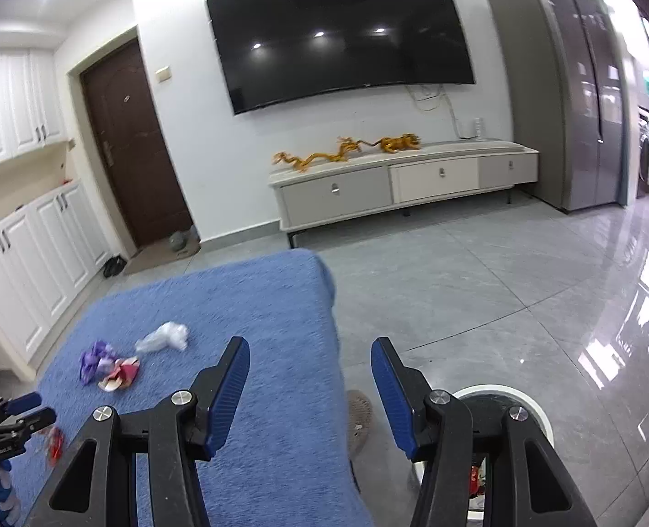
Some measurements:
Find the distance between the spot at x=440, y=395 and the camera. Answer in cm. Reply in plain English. Estimated at 7.7 cm.
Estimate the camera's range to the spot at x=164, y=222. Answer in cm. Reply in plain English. Depth: 227.0 cm.
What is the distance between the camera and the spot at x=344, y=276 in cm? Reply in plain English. The spot at x=344, y=276 sits about 126.7 cm away.
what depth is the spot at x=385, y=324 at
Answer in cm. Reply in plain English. Close to 96.1 cm.
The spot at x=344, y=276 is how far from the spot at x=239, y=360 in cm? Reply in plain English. Close to 117.3 cm.
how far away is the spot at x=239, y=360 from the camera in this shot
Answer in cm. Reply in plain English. Its depth is about 10.1 cm.
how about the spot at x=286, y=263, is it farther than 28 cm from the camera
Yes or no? Yes.
